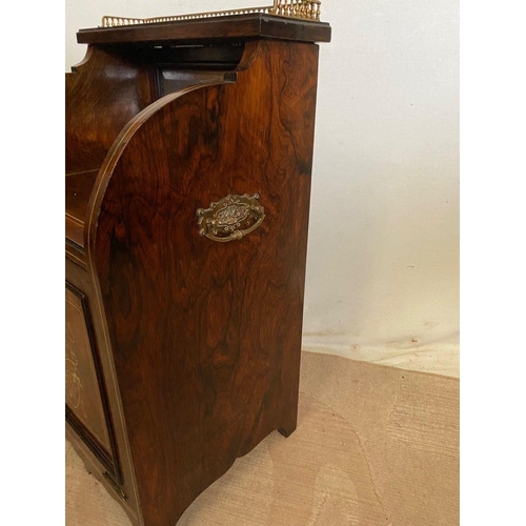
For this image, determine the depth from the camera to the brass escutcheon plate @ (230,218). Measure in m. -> 1.21
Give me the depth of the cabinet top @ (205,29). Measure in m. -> 1.17
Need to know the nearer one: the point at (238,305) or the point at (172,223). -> point at (172,223)
